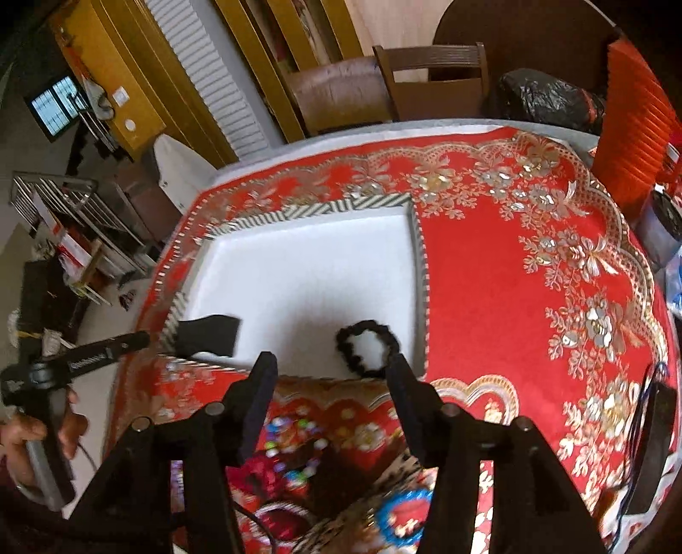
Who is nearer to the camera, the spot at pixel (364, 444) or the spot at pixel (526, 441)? Should be the spot at pixel (526, 441).
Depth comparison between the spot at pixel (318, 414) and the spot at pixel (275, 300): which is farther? the spot at pixel (275, 300)
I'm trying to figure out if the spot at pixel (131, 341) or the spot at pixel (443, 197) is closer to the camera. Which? It's the spot at pixel (131, 341).
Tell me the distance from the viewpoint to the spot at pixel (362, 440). I'd say 210 mm.
